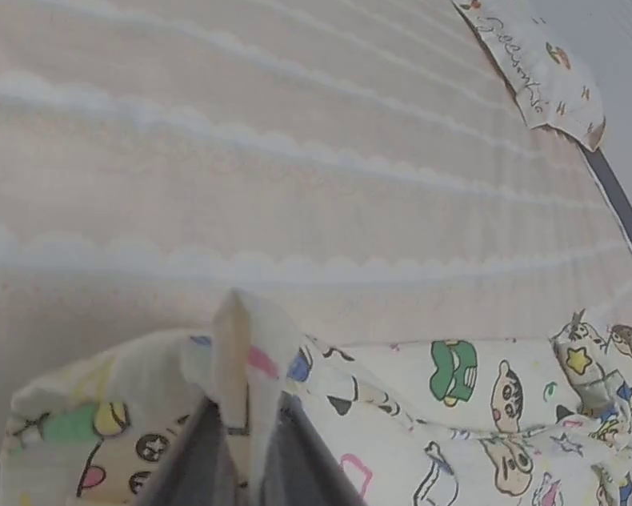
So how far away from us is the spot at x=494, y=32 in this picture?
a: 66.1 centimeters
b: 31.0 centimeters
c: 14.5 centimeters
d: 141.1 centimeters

a

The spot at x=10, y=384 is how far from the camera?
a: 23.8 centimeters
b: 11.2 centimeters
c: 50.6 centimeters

b

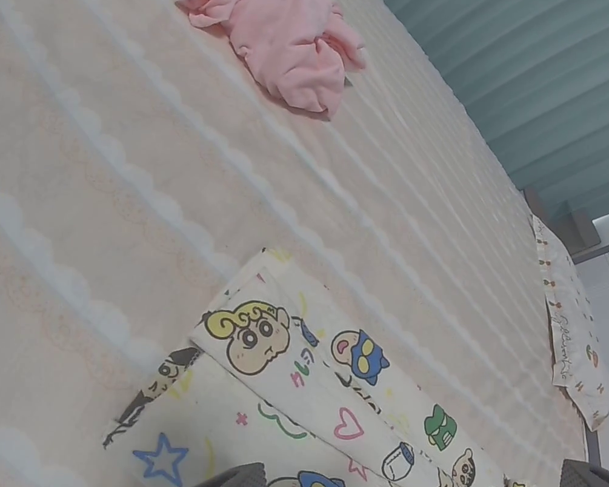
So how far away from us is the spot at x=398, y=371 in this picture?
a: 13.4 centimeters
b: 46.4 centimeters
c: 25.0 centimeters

c

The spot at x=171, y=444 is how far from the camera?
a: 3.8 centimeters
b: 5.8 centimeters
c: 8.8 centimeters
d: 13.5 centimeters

d

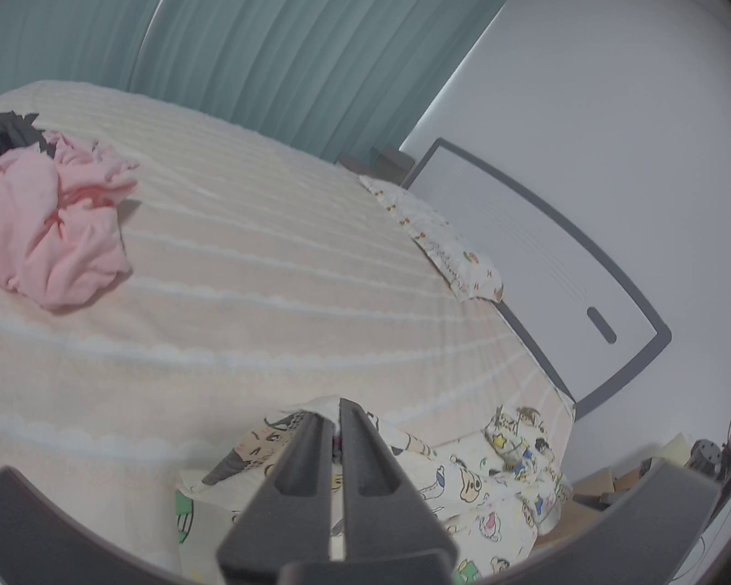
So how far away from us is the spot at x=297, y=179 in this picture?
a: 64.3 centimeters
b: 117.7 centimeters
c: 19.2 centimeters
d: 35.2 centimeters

a

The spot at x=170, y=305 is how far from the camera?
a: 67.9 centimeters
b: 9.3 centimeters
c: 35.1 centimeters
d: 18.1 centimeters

d

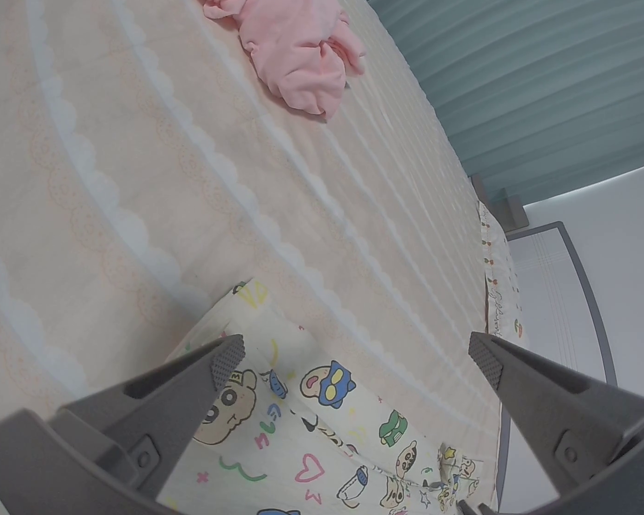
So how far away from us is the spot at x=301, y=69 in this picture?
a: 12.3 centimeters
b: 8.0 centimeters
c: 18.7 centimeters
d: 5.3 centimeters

c

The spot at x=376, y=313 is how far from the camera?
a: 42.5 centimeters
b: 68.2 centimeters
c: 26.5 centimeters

c

